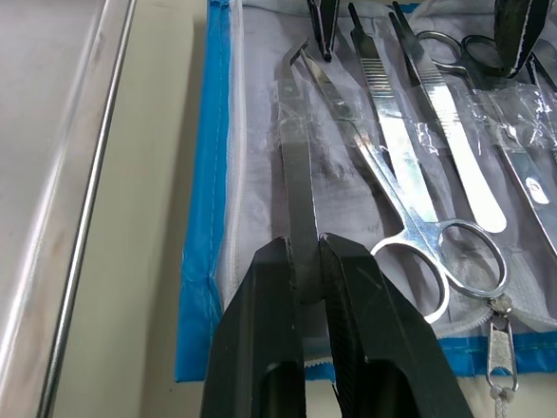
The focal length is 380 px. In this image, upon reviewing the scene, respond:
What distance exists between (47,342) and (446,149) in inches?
5.77

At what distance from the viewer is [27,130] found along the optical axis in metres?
0.15

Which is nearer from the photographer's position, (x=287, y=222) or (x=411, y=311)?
(x=411, y=311)

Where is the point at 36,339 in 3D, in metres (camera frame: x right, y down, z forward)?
(-0.069, 0.037, 0.104)

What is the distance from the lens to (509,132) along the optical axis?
0.14 m

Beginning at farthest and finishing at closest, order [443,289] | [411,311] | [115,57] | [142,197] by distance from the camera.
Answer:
[115,57], [142,197], [443,289], [411,311]

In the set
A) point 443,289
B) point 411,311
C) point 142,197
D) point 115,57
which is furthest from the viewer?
point 115,57

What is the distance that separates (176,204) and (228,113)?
4.1 centimetres

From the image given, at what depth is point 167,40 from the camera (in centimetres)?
17.6

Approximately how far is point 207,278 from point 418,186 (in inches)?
3.01

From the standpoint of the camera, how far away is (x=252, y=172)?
12.9cm

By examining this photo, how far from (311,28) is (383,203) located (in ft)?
0.30

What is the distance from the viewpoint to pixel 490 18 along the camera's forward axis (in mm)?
177

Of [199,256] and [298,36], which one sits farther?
[298,36]

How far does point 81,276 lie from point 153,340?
33 mm

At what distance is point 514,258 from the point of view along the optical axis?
0.12 m

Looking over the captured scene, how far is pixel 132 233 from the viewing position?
0.12 m

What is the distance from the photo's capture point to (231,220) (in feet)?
0.38

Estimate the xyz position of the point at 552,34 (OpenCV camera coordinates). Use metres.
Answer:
(0.128, -0.081, 0.175)

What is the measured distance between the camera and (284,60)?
0.16 m

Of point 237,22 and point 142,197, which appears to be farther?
point 237,22

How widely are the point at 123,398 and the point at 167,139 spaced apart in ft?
0.30

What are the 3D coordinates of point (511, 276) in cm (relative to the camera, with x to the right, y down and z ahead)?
(7.3, 2.1, 11.7)
